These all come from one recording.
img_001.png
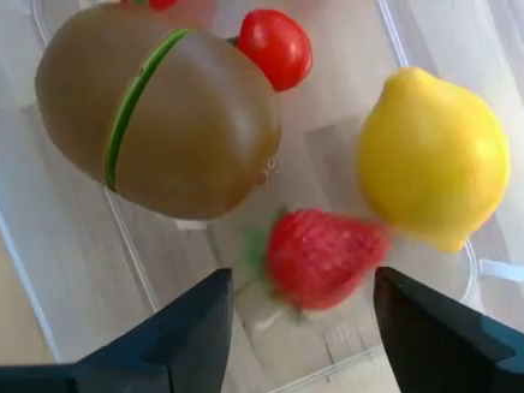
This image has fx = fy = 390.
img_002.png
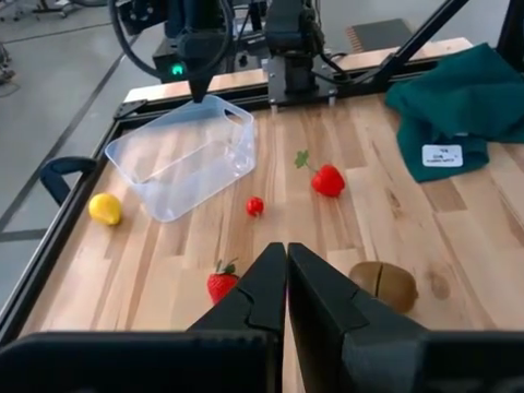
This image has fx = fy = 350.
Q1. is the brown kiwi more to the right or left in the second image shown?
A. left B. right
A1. B

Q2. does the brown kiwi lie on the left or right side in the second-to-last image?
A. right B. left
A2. B

